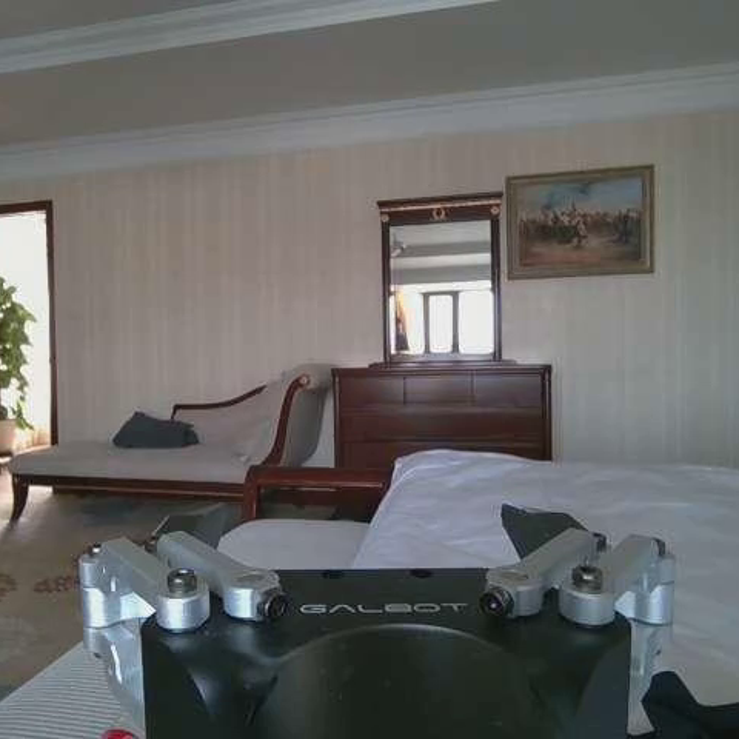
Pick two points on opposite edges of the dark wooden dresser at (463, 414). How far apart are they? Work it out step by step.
True size ≈ 108.2 cm
Edge pixels: (337, 417), (551, 413)
Apparent size = √((551 - 337)² + (417 - 413)²) = 214 px
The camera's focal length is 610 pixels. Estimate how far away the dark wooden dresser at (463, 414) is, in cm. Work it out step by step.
Distance from the camera = focal length × true size / apparent size = 610 × 108.2 / 214 = 308.4 cm
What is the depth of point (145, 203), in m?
3.908
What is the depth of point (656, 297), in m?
3.260
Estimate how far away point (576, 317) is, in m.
3.354
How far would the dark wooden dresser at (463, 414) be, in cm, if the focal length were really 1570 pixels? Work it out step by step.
Distance from the camera = focal length × true size / apparent size = 1570 × 108.2 / 214 = 793.8 cm
